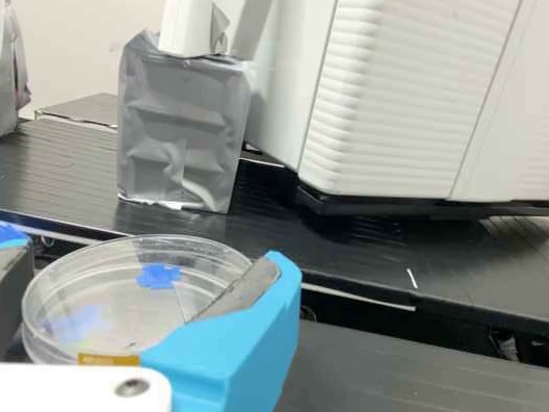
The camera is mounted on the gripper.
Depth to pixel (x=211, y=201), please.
36.1cm.
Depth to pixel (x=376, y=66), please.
30.2cm.
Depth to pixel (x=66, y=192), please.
34.8cm.
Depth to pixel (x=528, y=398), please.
20.0cm.
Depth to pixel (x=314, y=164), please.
33.5cm.
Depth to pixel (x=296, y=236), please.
34.7cm.
